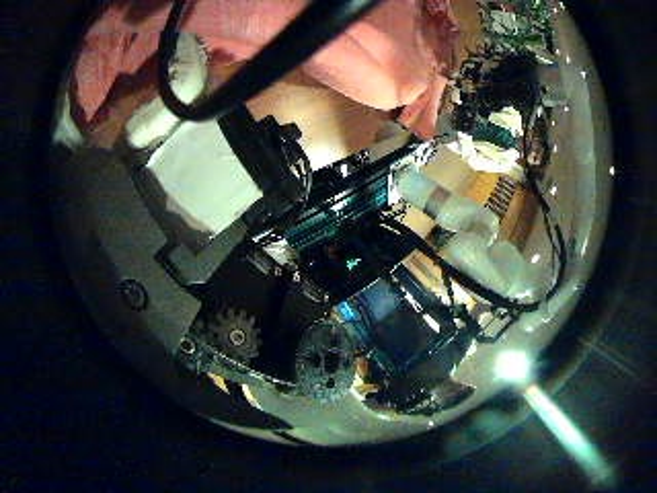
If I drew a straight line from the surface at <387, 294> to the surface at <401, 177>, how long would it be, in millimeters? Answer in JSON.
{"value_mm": 620}
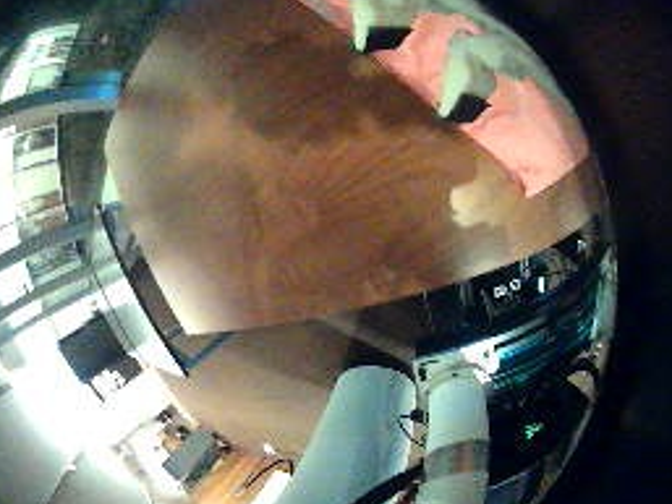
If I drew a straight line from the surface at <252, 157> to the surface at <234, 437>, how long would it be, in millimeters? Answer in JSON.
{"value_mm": 5039}
